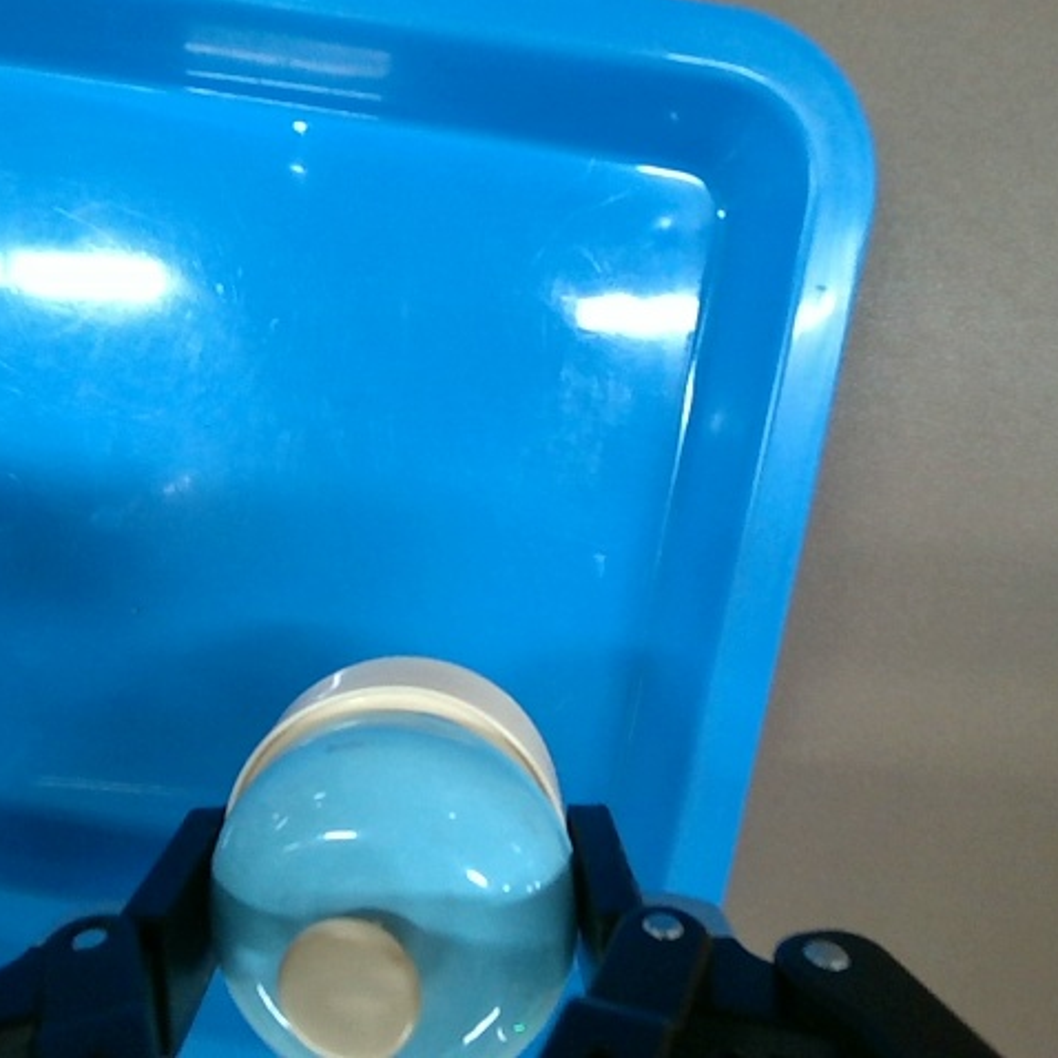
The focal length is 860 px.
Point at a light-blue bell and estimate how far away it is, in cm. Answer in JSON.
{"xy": [395, 846], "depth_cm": 12.0}
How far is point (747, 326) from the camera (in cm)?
19.2
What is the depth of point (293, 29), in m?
0.183
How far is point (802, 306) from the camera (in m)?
0.179
